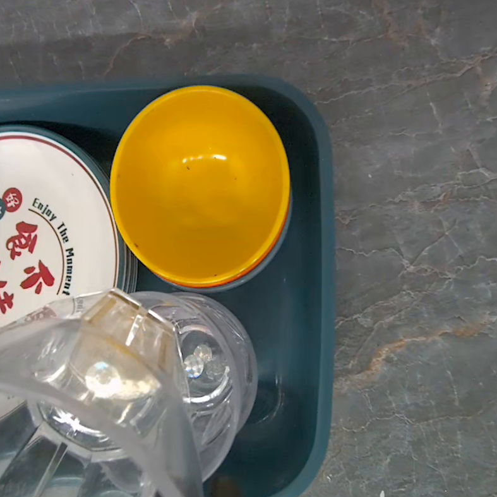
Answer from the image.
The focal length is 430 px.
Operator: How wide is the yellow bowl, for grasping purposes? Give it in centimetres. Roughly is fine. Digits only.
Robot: 11
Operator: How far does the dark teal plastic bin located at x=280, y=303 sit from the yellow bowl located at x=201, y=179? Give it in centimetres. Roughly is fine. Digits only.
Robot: 10
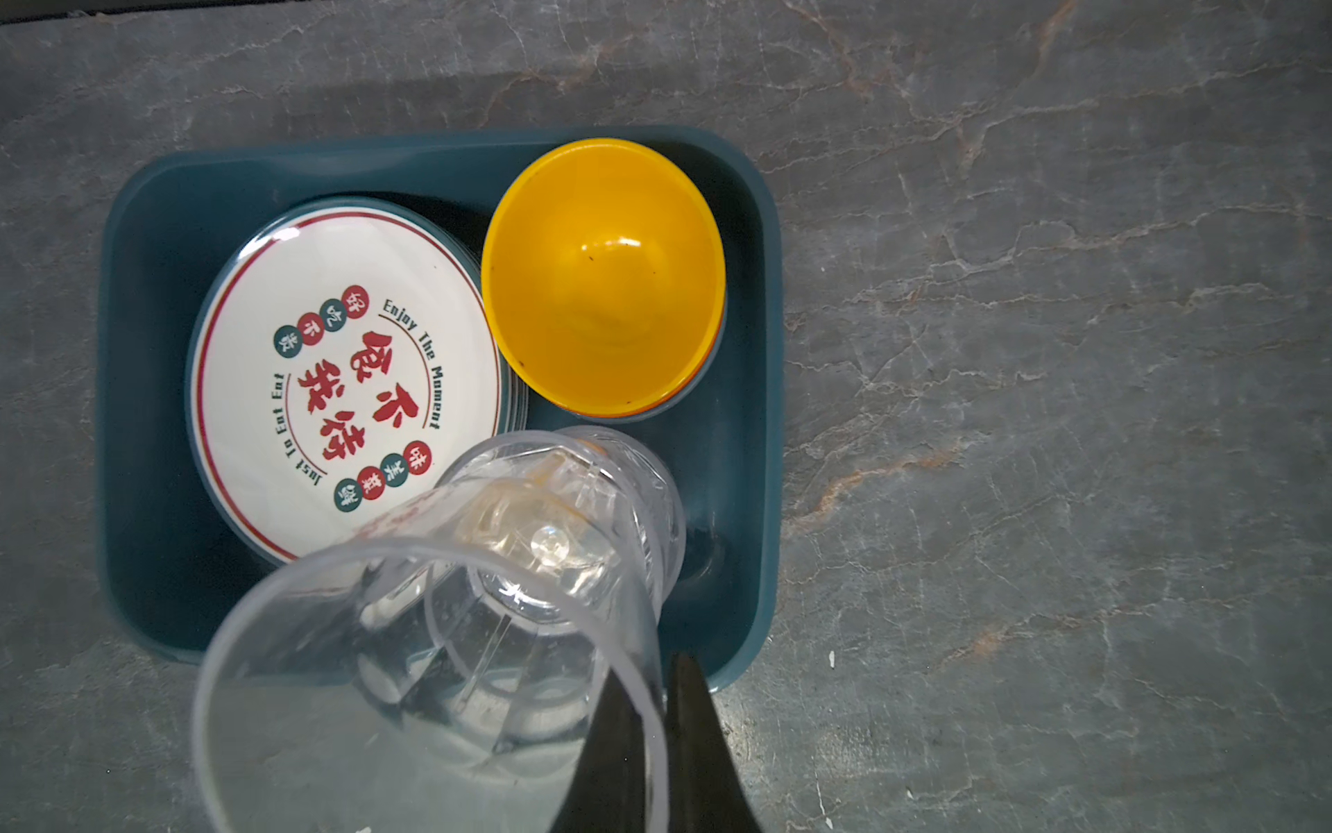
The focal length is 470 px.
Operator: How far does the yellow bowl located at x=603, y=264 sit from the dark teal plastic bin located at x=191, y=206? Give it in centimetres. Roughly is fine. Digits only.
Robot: 24
